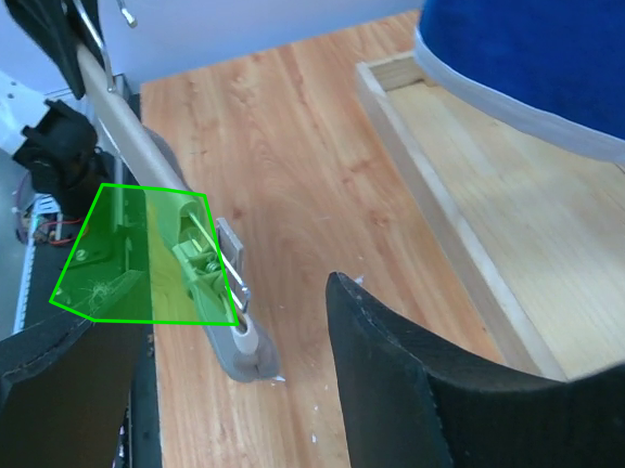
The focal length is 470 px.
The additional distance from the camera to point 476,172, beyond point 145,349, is 0.093 m.
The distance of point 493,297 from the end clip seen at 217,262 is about 0.303 m.
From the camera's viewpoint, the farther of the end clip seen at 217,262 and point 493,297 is point 493,297.
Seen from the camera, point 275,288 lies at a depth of 0.506 m.
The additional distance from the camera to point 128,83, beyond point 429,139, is 0.177 m.
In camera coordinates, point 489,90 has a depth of 0.223 m.
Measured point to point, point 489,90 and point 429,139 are 0.398 m apart.
